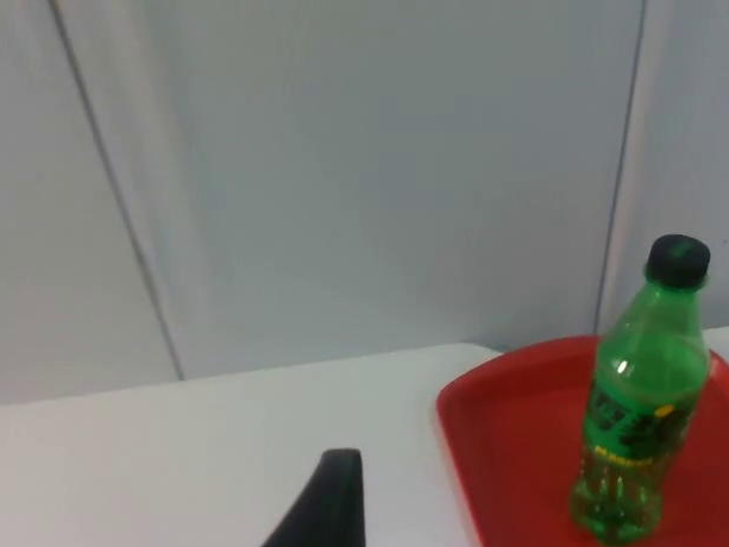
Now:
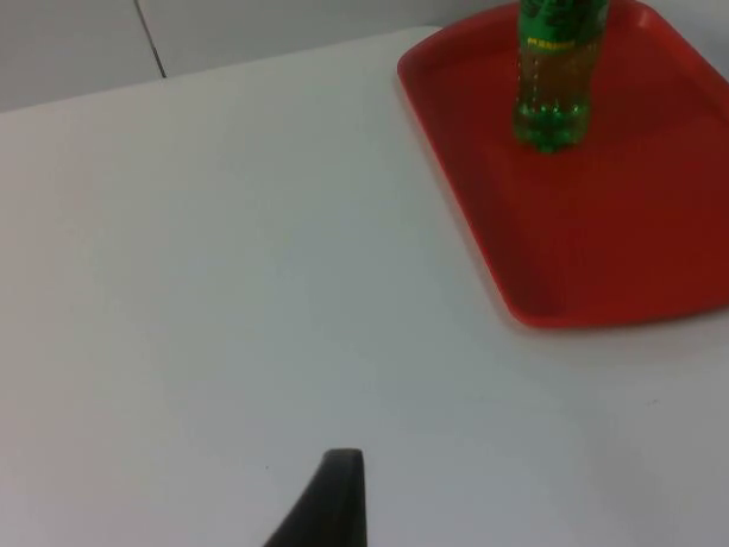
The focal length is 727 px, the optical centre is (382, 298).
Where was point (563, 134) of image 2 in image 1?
[630, 528]
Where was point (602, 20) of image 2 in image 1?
[685, 436]
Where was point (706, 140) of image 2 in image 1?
out of view
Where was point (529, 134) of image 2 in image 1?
[589, 525]
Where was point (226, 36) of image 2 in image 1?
[253, 343]
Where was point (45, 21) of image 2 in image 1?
[56, 325]
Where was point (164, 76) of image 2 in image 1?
[180, 378]
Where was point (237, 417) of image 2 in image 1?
out of view
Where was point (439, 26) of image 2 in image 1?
[483, 342]
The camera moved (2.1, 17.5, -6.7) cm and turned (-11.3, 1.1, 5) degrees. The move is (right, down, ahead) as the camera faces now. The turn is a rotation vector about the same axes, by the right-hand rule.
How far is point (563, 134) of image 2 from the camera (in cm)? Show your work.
Same point in image 1: (630, 528)
Lens distortion: small
With the camera's turn undone = (630, 528) rotated by (11.3, -1.1, -5) degrees = (618, 356)
Disparity in y = 356 - 134 = 222 px
Pixels from centre = 356 - 298 = 58 px
Depth = (focal length × move down - pixels from centre × move ahead) / disparity = (727 × 17.5 - 58 × (-6.7)) / 222 = (12722.5 - (-388.6)) / 222 = 13111.1 / 222 = 59.1 cm
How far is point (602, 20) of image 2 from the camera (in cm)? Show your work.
Same point in image 1: (685, 436)
Lens distortion: small
With the camera's turn undone = (685, 436) rotated by (11.3, -1.1, -5) degrees = (669, 265)
Disparity in y = 265 - 20 = 245 px
Pixels from centre = 265 - 298 = -33 px
Depth = (focal length × move down - pixels from centre × move ahead) / disparity = (727 × 17.5 - (-33) × (-6.7)) / 245 = (12722.5 - 221.1) / 245 = 12501.4 / 245 = 51.0 cm
